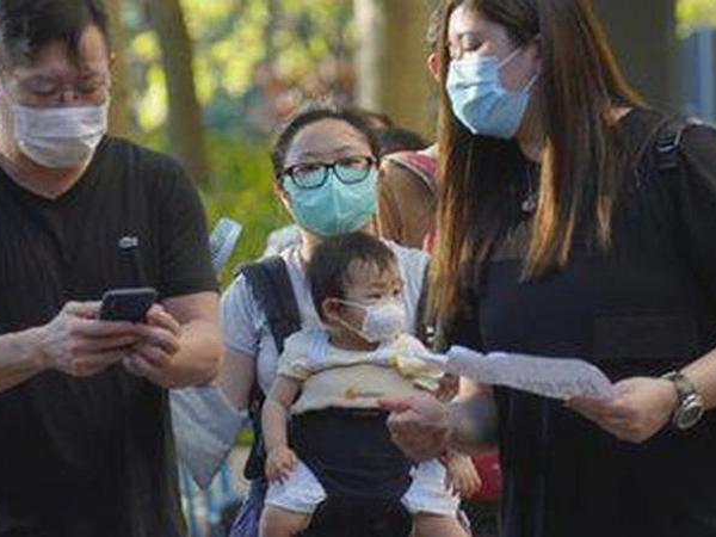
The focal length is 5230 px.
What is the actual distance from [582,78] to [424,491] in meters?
3.19

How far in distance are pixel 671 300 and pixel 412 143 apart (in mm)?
6527

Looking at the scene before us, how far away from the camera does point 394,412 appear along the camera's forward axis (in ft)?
33.7

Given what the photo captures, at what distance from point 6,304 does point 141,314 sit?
762 millimetres

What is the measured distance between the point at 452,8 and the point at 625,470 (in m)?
1.10

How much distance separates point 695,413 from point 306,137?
4.49 metres

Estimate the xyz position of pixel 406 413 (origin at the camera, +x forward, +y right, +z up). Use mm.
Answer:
(10204, 94, -283)

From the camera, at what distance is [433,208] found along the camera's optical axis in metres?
14.8

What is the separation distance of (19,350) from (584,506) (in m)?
1.21

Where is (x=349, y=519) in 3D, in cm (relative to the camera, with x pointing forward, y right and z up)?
(1305, -2, -63)

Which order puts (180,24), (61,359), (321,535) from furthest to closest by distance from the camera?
(180,24) → (321,535) → (61,359)

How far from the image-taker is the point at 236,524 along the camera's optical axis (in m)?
13.6

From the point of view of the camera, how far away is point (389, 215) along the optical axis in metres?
15.1

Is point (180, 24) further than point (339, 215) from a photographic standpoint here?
Yes

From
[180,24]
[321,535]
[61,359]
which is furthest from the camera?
[180,24]

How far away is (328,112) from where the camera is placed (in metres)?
14.2

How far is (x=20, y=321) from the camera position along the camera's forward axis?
11113 mm

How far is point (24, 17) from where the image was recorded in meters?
11.1

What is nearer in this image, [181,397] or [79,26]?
[79,26]

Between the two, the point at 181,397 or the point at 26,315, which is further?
the point at 181,397

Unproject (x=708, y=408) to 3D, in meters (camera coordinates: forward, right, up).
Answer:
(9.75, 0.65, -0.26)

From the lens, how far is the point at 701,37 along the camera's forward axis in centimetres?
3217

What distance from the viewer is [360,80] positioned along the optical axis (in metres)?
34.3
